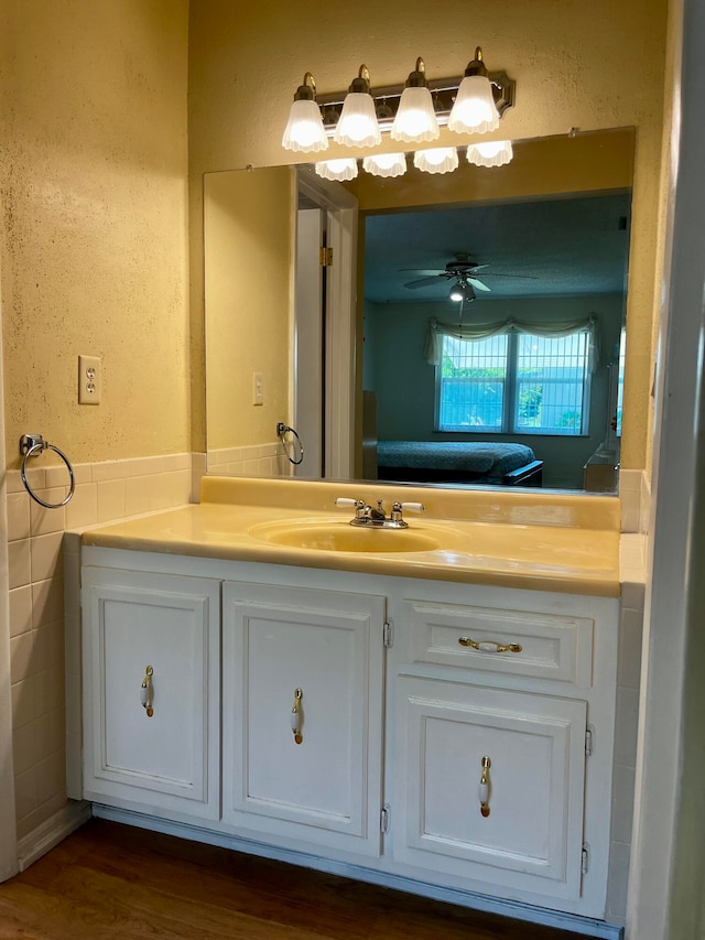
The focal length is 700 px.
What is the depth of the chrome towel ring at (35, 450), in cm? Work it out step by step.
Edges: (41, 435), (41, 507)
Physical size ≈ 16.3 cm
Size in the image = 507 − 435 = 72 px
Distance from the camera = focal length × physical size / size in the image = 700 × 16.3 / 72 = 158.5 cm
